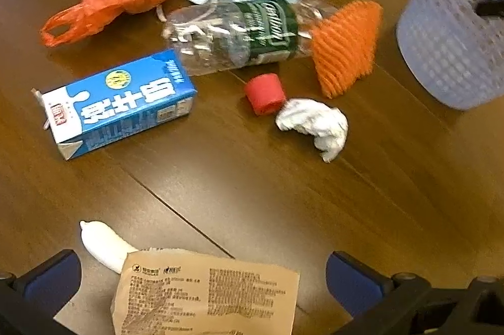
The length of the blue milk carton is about 5 inches.
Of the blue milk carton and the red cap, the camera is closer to the blue milk carton.
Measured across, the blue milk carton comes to 2 inches.
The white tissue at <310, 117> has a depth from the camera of 13 inches.
